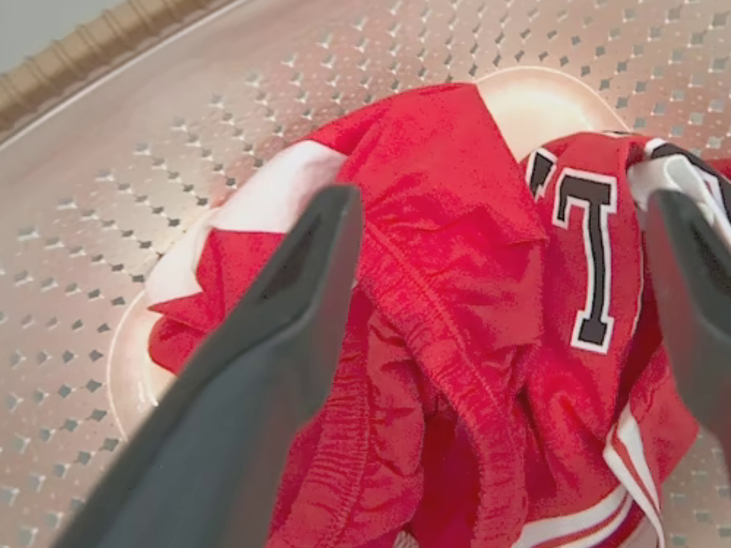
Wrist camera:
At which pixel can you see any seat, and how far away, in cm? no seat in this image
Find any red clothing. Give the pixel, then the depth in cm. column 453, row 281, 21.0cm
I want to know how far the basket at pixel column 132, row 35 is from the camera. Measure in cm. 17.0
